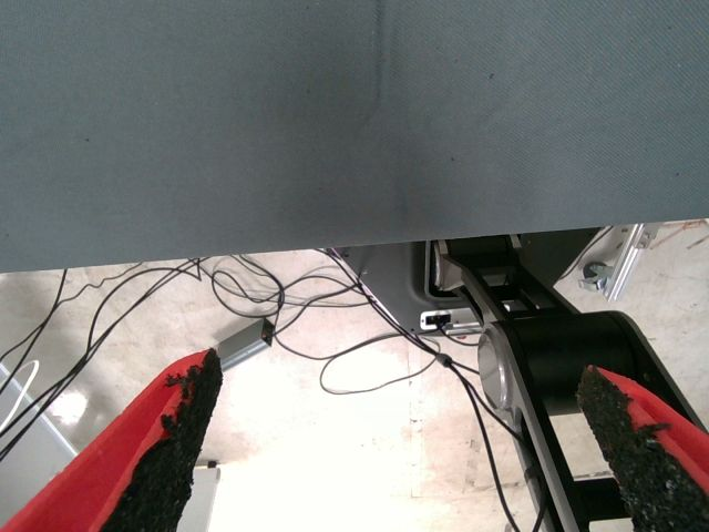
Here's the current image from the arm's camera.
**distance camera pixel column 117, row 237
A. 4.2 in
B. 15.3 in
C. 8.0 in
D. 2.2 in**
C

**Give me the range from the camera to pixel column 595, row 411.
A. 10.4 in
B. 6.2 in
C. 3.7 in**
C

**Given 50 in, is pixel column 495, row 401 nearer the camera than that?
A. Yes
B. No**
A

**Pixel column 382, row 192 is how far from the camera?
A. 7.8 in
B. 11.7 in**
A

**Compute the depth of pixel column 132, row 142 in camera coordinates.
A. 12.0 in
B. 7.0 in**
B

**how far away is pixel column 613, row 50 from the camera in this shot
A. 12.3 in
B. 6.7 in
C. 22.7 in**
B

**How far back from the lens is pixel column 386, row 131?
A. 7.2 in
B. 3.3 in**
A

